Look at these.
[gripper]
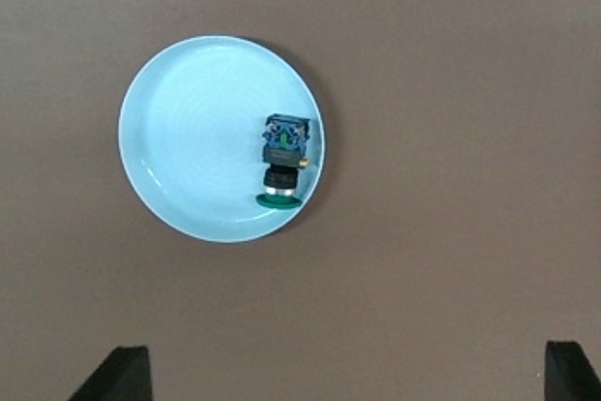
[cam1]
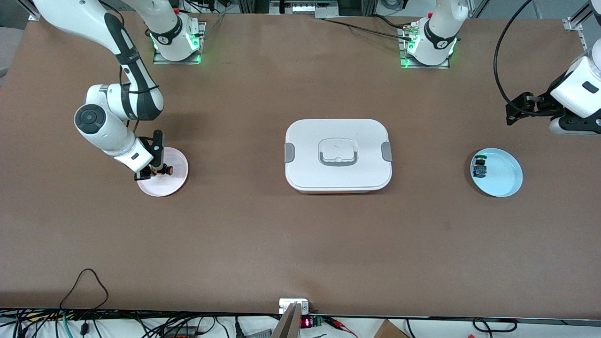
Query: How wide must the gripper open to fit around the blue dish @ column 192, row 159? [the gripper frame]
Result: Probably around 18.6 centimeters.
